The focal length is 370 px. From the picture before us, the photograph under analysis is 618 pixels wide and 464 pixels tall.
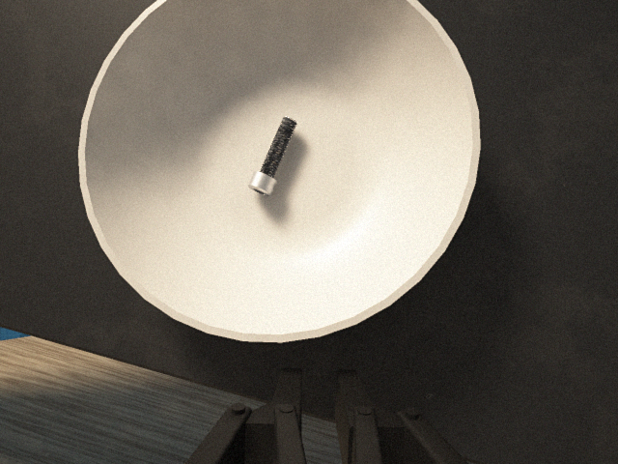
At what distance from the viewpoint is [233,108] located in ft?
0.642

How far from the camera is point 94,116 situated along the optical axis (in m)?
0.167

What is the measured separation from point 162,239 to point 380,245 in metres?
0.100

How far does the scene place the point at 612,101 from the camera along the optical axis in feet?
0.600

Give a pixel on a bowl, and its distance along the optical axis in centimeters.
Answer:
(335, 175), 18.6 centimeters

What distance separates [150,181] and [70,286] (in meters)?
0.071

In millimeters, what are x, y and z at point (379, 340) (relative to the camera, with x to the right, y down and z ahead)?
(33, 51, 176)

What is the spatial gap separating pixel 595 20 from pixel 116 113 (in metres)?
0.242

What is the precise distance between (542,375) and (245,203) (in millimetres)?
159

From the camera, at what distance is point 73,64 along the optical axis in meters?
0.213

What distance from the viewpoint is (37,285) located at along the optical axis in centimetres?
19.5

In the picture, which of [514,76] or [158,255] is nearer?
[158,255]

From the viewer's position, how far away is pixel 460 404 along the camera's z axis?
0.169m

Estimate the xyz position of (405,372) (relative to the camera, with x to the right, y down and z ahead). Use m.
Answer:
(0.045, 0.065, 0.173)

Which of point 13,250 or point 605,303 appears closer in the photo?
point 605,303

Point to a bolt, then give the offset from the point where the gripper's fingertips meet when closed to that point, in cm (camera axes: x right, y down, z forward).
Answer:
[272,159], offset (-2.1, -10.2, 2.5)

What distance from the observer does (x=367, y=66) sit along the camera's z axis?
183 millimetres

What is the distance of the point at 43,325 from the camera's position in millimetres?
192

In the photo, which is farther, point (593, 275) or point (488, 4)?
point (488, 4)
